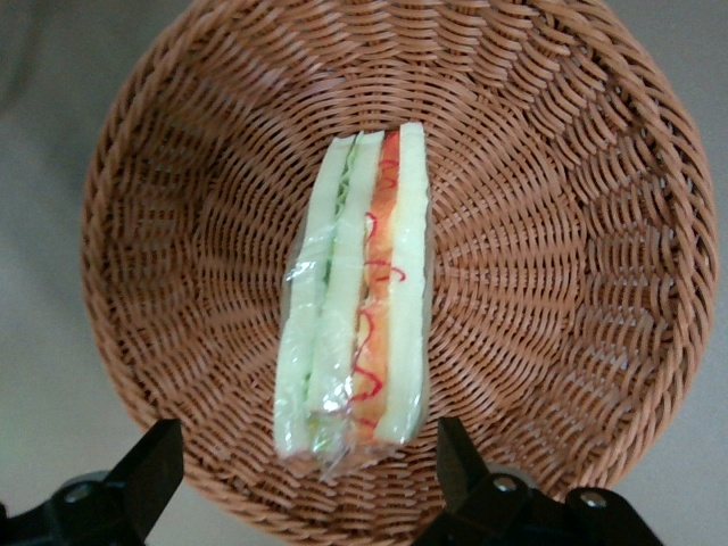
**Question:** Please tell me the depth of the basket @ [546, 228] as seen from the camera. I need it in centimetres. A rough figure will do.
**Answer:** ~23 cm

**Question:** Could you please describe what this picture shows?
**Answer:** A plastic-wrapped sandwich with white bread and colourful fillings lies in a round woven basket, with two black gripper fingers at the bottom edge of the view.

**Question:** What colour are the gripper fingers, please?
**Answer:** Black.

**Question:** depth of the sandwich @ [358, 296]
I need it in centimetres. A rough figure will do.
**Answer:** ~16 cm

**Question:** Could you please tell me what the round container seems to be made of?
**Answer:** It seems to be made of woven wicker or a similar cane-like material.

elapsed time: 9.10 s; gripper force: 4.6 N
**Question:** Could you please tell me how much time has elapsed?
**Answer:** The elapsed time is 9.10 s.

